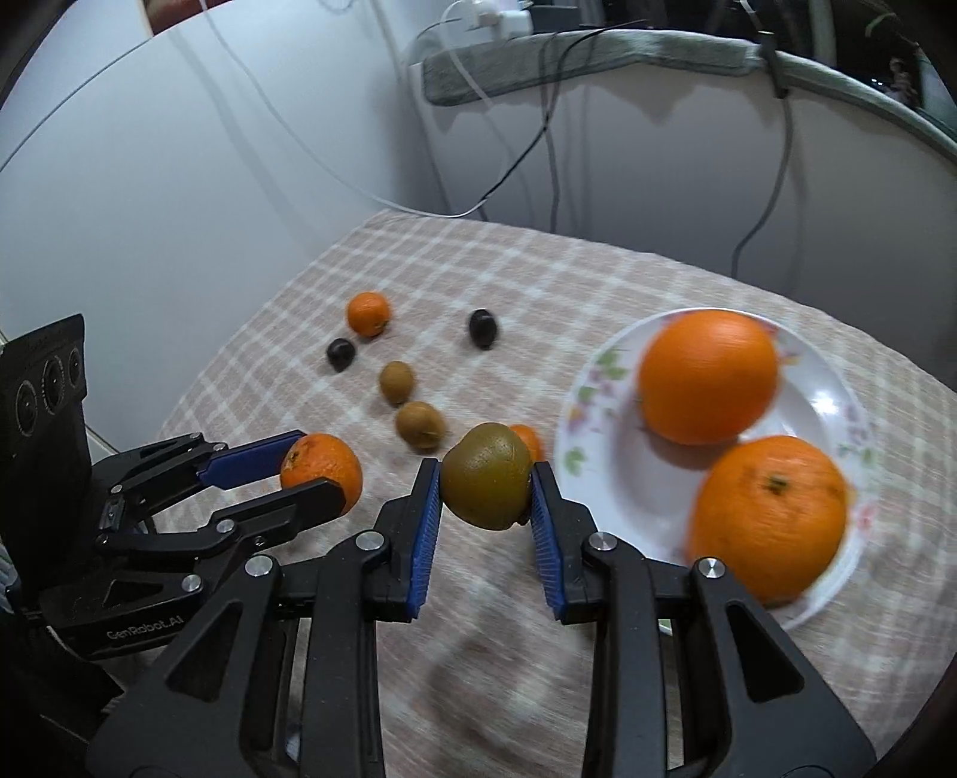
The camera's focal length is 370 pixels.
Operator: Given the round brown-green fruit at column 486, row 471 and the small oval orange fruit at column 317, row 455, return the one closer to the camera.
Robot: the round brown-green fruit
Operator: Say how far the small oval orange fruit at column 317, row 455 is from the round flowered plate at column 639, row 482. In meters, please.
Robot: 0.15 meters
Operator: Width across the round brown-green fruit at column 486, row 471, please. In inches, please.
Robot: 1 inch
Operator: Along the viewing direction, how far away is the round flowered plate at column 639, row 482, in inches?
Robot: 7 inches
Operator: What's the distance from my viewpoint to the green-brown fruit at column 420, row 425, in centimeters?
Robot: 20 centimeters
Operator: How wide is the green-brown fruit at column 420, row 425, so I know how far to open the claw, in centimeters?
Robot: 3 centimeters
